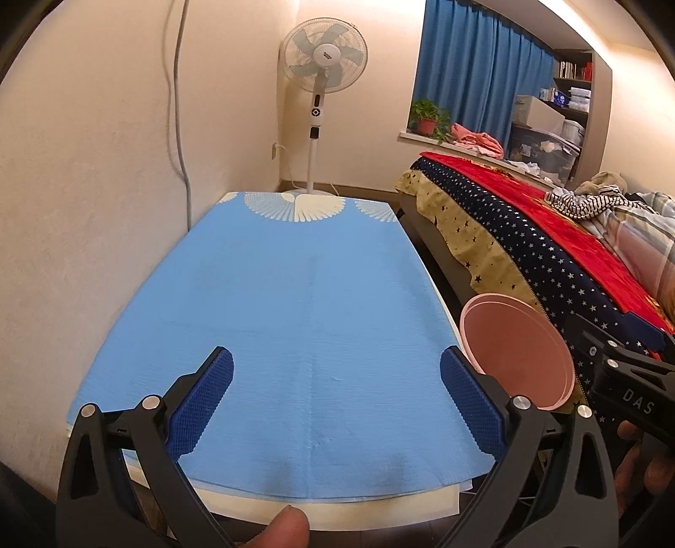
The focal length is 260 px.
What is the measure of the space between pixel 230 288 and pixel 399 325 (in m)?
0.248

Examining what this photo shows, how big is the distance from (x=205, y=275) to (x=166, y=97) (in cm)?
30.8

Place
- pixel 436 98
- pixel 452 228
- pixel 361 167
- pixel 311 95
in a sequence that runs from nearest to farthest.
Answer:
pixel 452 228 < pixel 311 95 < pixel 361 167 < pixel 436 98

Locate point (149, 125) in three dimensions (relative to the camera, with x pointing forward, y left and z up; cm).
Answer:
(25.8, 27.6, 22.0)

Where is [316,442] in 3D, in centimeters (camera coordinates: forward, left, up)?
(20.1, 2.0, -15.2)

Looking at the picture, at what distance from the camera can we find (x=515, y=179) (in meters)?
1.096

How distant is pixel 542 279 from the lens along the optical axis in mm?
410

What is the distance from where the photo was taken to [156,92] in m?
0.240

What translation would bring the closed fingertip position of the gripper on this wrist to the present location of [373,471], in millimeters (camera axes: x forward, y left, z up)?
(51, -31, -139)

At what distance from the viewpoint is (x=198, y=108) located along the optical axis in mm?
388

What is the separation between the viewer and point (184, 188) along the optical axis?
1.391 feet

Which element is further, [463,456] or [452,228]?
[452,228]

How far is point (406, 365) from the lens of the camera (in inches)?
11.34

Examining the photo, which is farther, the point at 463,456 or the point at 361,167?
the point at 361,167

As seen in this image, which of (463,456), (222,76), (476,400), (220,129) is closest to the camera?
(476,400)

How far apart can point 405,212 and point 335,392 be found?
3.767 feet

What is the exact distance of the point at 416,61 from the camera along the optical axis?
1.175 metres

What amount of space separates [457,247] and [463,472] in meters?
0.687

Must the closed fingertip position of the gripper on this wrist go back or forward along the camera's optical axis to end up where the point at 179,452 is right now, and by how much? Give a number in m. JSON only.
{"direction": "back", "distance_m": 0.075}

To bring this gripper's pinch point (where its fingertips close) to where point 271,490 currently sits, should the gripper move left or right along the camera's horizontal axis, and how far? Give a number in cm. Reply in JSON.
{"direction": "left", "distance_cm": 5.5}

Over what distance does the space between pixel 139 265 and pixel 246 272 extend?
178mm

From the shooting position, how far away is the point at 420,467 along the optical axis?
0.606 ft

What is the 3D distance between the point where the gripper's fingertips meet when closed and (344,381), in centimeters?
15.3

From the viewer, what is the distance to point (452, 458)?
0.191m

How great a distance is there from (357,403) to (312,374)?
57 millimetres

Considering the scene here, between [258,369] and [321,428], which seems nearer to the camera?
[321,428]

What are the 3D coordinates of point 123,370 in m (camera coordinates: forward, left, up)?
(0.208, 0.247, -0.110)
